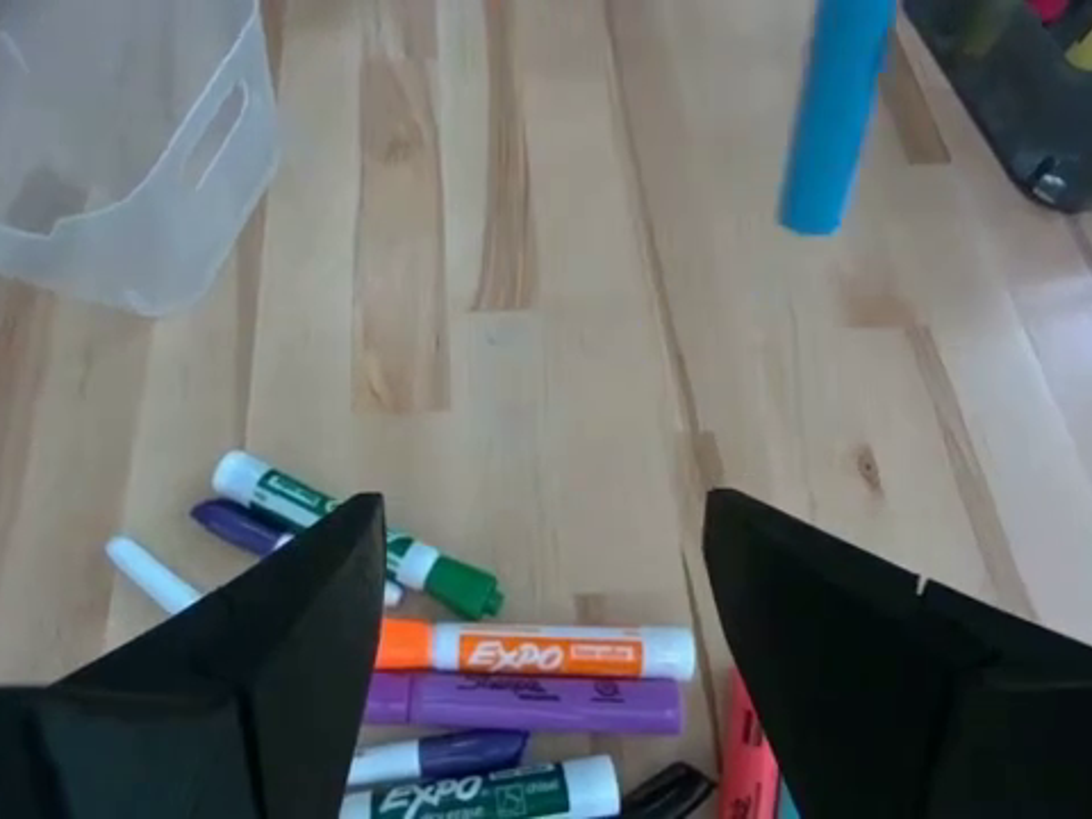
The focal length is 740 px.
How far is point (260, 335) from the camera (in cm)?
33.1
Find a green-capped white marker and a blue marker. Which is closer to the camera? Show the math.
Green-capped white marker: at (251, 481), depth ≈ 28.4 cm
Blue marker: at (851, 105), depth ≈ 17.8 cm
Compare the depths: 17.8 < 28.4
Answer: blue marker
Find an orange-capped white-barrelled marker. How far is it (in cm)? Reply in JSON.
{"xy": [422, 647], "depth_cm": 25.9}
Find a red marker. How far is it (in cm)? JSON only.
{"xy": [751, 765], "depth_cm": 24.2}
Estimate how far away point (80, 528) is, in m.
0.292
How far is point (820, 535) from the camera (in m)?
0.089
